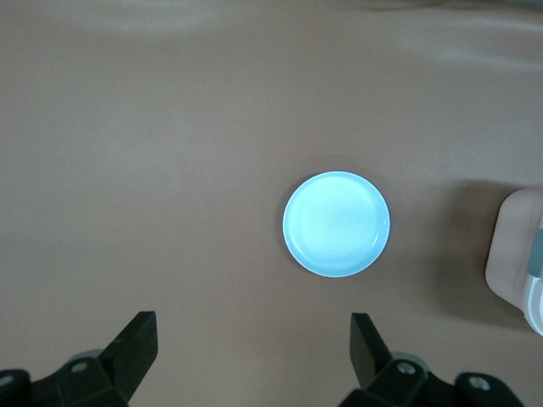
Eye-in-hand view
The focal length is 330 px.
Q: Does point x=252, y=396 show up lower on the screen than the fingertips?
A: Yes.
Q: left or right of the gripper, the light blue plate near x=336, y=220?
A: Looks like right.
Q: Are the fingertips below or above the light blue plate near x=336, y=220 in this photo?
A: The fingertips appear below the light blue plate near x=336, y=220 in the photo.
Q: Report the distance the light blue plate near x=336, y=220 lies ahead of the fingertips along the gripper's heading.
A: Approx. 424 mm.
